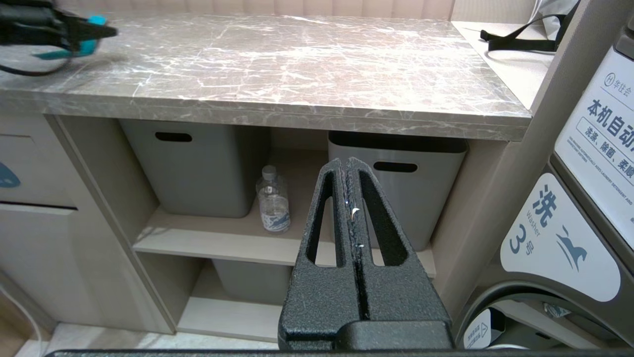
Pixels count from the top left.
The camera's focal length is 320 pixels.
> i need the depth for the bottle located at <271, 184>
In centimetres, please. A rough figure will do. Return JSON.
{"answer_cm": 70}
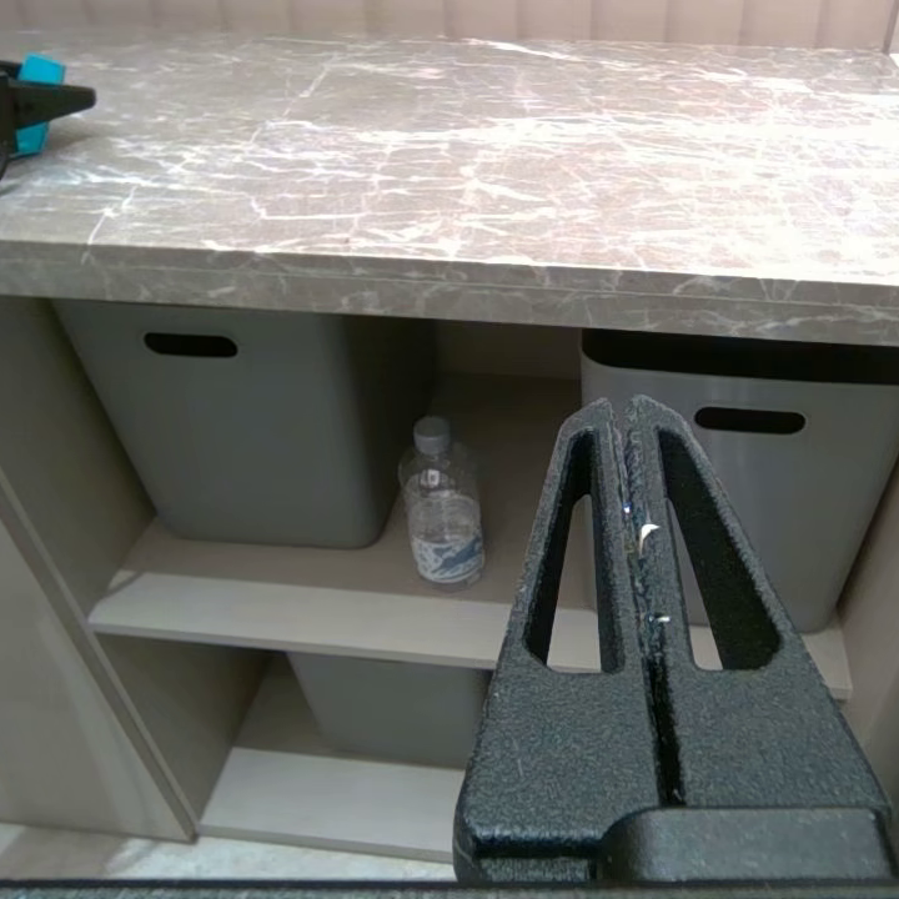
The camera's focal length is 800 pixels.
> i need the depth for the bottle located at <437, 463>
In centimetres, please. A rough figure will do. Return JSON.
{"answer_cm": 70}
